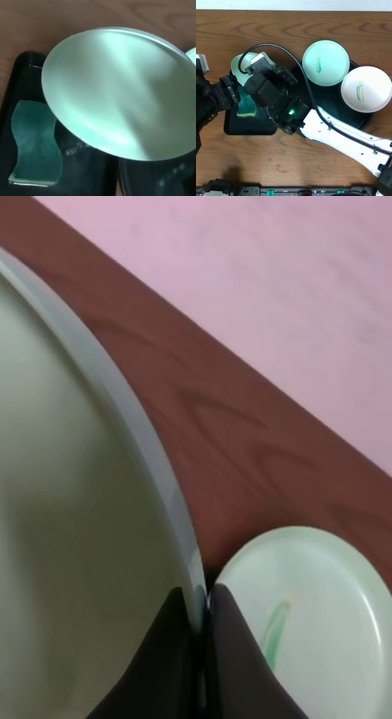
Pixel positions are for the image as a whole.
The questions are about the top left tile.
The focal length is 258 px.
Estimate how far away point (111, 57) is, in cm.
25.9
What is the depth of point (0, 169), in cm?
36.3
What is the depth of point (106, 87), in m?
0.287
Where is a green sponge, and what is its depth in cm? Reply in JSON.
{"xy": [34, 145], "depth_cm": 38.2}
